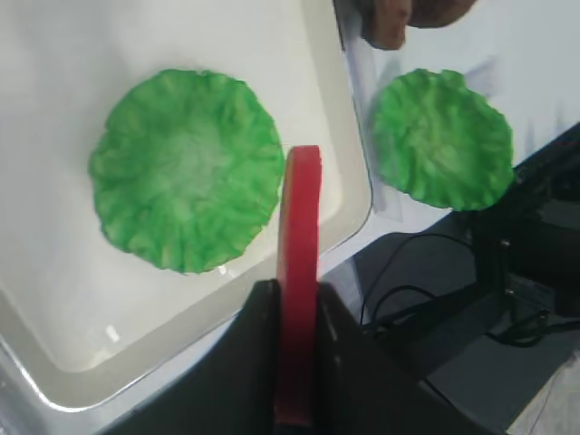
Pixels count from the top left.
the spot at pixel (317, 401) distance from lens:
9.3 centimetres
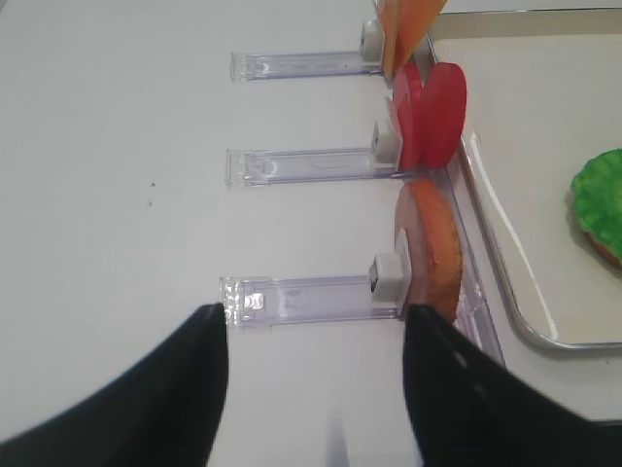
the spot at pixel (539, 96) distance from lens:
45.9 centimetres
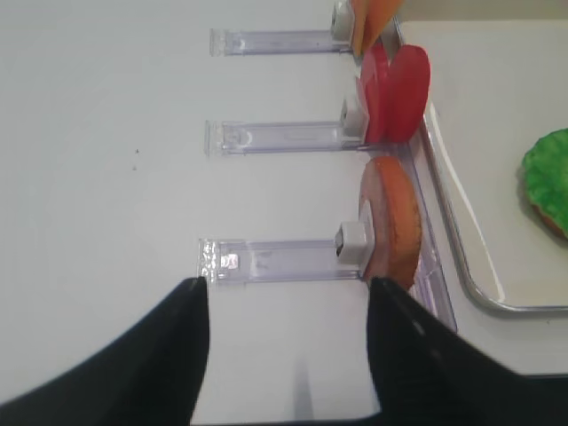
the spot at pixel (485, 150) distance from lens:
40.2 centimetres
